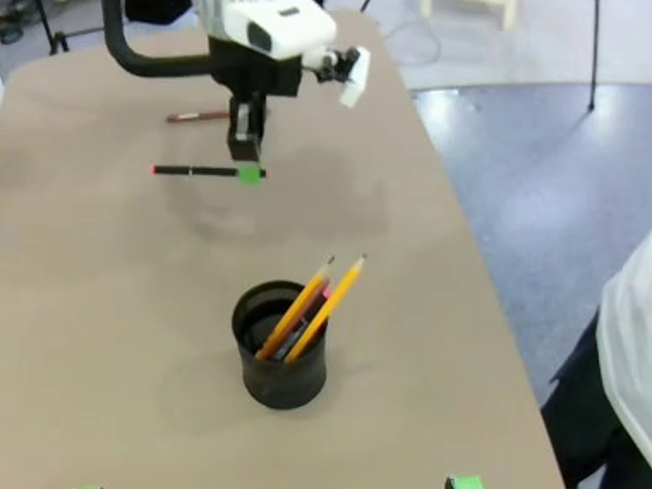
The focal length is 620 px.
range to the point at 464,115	91 in
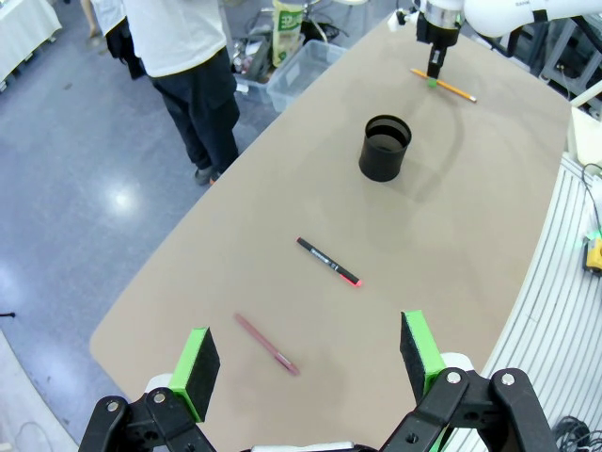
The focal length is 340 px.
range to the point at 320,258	23 in
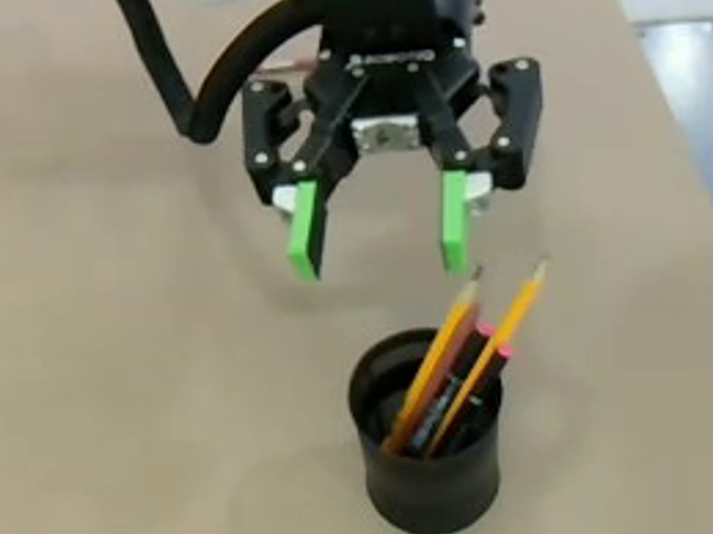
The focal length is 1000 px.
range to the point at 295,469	24 in
